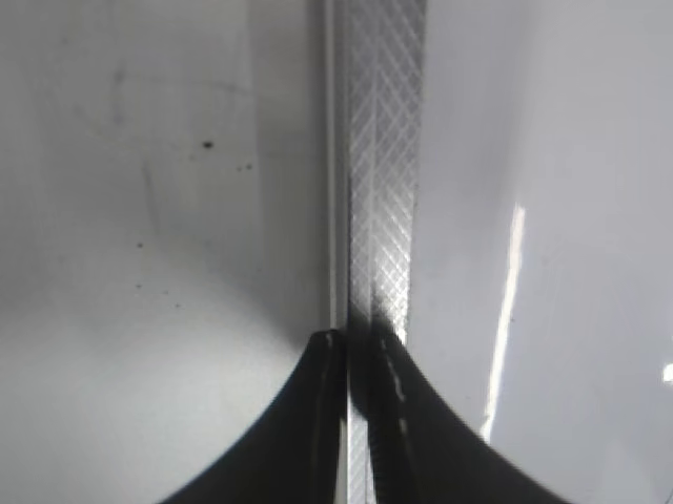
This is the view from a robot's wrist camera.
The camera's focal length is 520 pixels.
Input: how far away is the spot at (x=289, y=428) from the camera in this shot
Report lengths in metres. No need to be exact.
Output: 0.08
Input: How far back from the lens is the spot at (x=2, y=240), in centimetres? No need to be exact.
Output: 10
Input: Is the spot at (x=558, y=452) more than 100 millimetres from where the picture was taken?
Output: Yes
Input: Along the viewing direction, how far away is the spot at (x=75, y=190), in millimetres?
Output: 100
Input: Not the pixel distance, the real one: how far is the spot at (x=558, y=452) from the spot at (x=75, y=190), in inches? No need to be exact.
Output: 6
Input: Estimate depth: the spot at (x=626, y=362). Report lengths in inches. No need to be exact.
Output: 6
